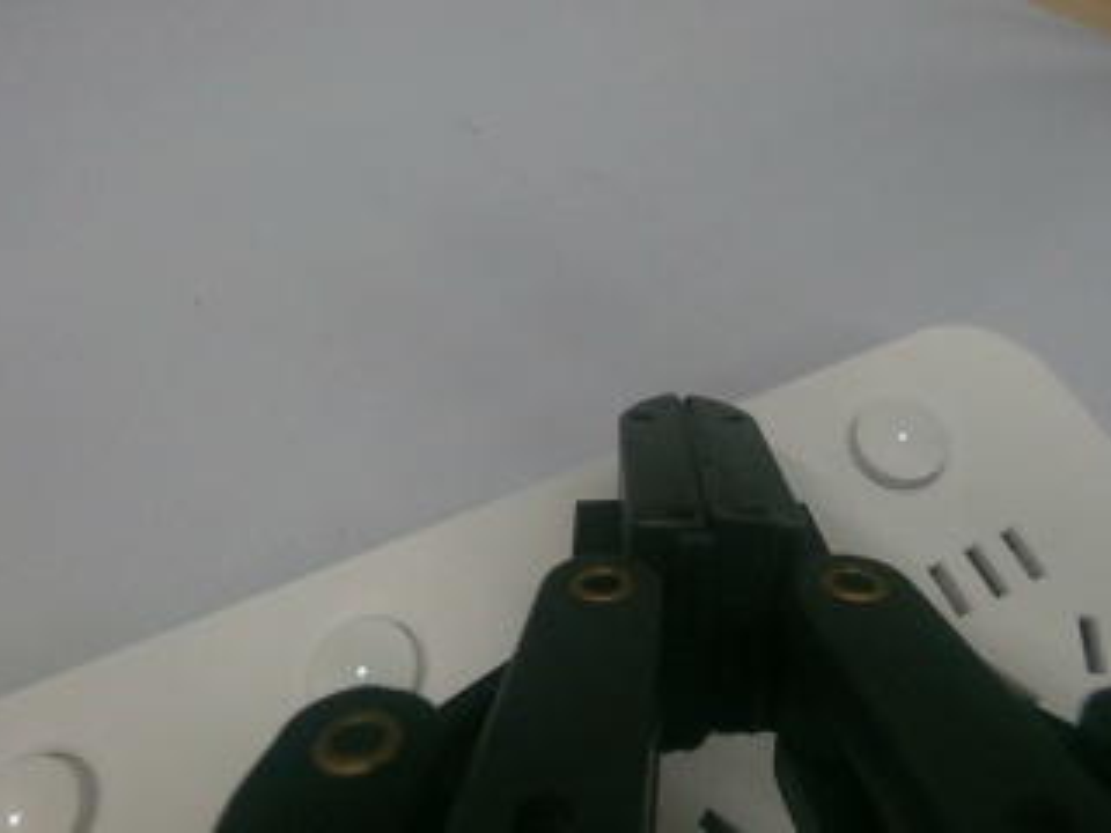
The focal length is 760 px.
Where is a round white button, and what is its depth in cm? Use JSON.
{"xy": [900, 435], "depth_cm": 11.8}
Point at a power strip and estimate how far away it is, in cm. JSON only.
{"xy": [973, 470], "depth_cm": 11.7}
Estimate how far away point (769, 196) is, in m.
0.19
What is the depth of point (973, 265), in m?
0.18
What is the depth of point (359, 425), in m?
0.16
